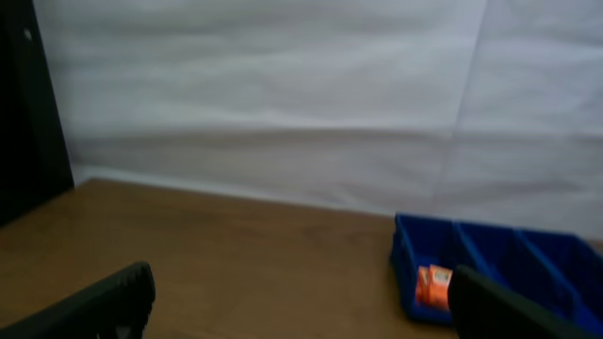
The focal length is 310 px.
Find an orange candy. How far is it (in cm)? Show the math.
Pixel: (433, 284)
Edges: (431, 306), (435, 265)
Size in the image = √((435 − 431)² + (306 − 265)²) = 41 px
Physical size ≈ 6.1 cm
Distance from the camera = focal length × physical size ÷ size in the image = 310 × 6.1 ÷ 41 = 46.1 cm
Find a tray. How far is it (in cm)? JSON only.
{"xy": [500, 254], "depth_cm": 50.8}
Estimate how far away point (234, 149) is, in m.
0.645
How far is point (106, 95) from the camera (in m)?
0.647
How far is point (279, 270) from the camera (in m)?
0.490
